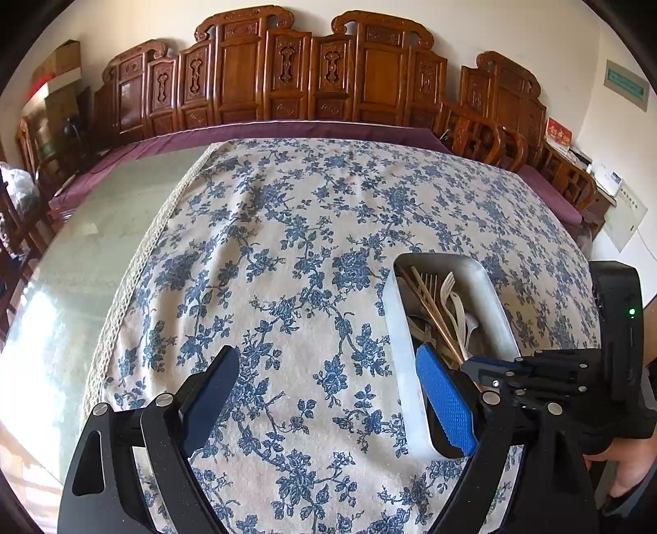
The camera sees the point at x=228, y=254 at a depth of 31.2 centimetres.
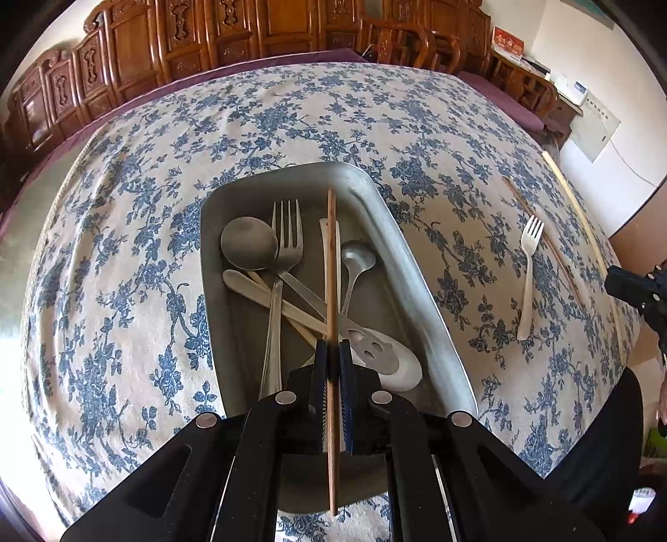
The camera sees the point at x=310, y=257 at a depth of 20.1 centimetres.
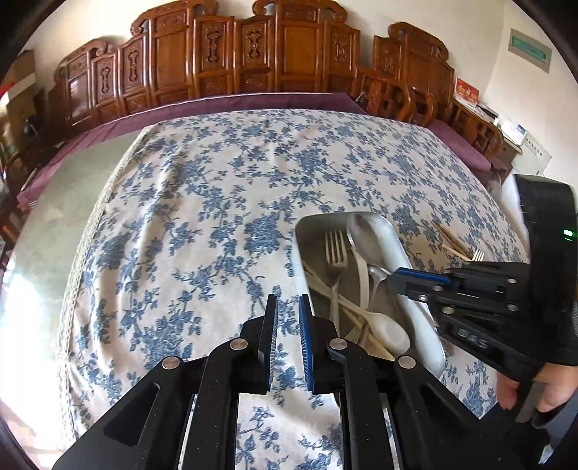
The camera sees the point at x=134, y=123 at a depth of 77.7 centimetres.
